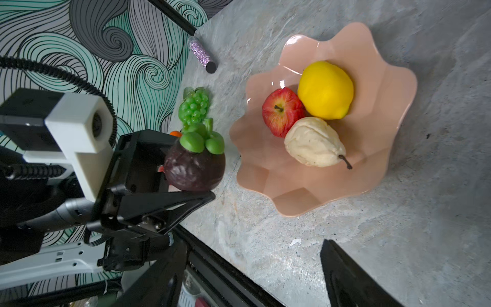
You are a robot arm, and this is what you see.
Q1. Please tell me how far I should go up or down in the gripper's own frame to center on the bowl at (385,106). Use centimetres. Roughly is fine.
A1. Approximately 4 cm up.

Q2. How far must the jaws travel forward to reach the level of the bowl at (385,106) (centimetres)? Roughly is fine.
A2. About 13 cm along the axis.

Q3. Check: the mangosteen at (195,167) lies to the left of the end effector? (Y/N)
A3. Y

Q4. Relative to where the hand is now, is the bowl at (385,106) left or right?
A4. The answer is right.

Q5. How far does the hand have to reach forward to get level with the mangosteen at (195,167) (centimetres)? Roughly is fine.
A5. Roughly 7 cm.

